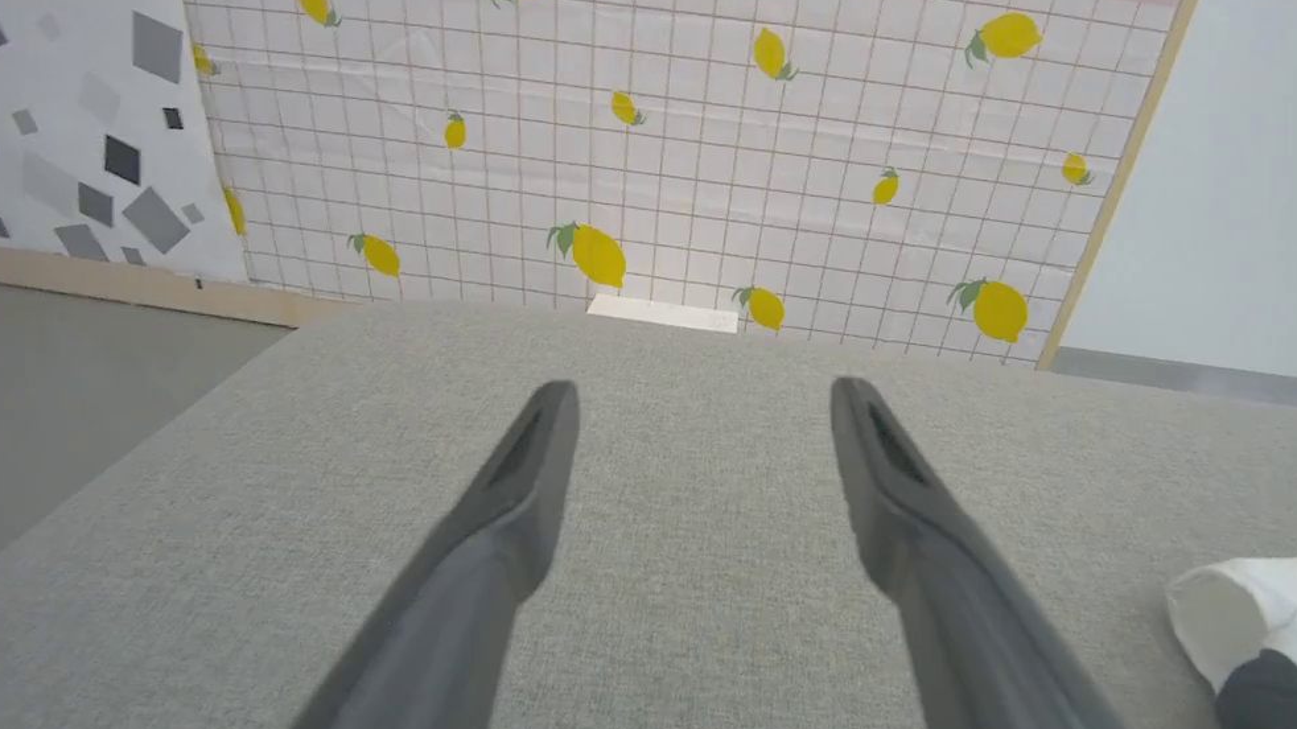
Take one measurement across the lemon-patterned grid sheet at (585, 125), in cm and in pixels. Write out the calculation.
True span ≈ 124.1 cm
Opposite edges: (203, 86), (1112, 180)
Apparent span = √((1112 - 203)² + (180 - 86)²) = 914 px
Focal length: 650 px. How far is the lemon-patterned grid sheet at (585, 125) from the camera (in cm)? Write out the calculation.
Depth = focal length · true span / apparent span = 650 · 124.1 / 914 = 88.3 cm
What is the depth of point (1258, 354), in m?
1.097
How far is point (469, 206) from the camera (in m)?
0.944
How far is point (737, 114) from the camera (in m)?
0.842
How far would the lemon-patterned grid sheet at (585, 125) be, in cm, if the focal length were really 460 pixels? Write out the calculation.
Depth = focal length · true span / apparent span = 460 · 124.1 / 914 = 62.5 cm
